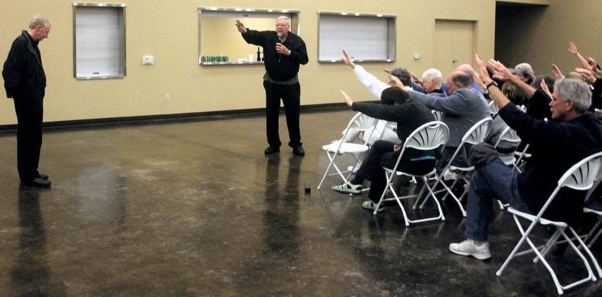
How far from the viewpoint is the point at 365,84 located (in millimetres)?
6168

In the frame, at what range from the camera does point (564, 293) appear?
3.84 metres

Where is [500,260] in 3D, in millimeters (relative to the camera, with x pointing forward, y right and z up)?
(4387, 1246, -696)

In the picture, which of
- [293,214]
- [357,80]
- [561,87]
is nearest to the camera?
[561,87]

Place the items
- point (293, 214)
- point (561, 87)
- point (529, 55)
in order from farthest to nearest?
point (529, 55) > point (293, 214) > point (561, 87)

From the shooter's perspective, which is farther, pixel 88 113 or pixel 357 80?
pixel 357 80

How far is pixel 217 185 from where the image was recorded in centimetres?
650

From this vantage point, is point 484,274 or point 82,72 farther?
point 82,72

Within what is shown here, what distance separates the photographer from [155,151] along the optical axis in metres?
8.39

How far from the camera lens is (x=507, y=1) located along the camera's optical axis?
1719 centimetres

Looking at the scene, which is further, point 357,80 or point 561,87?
point 357,80

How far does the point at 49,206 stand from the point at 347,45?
958 cm

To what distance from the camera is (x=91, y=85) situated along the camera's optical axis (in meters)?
10.9

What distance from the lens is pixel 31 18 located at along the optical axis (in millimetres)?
10188

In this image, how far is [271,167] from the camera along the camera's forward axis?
7.40m

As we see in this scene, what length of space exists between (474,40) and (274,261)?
13.7m

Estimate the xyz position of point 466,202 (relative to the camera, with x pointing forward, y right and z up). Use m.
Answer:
(5.92, 1.39, -0.46)

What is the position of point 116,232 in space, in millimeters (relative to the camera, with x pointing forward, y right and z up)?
(4891, -1279, -585)

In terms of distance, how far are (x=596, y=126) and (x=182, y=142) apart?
6223 millimetres

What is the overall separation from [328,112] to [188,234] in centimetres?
867

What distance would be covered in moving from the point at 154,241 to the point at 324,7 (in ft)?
31.6

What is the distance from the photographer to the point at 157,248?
453 centimetres

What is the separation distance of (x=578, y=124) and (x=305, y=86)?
991 centimetres
